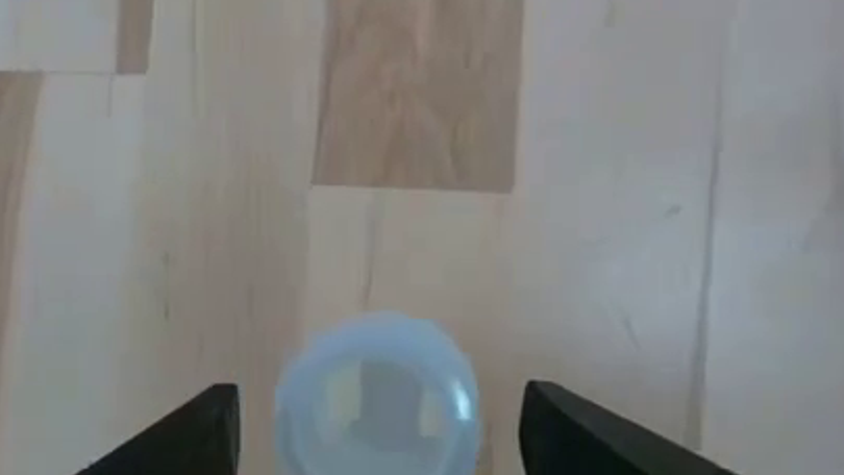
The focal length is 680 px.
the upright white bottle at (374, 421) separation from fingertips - 0.5 in
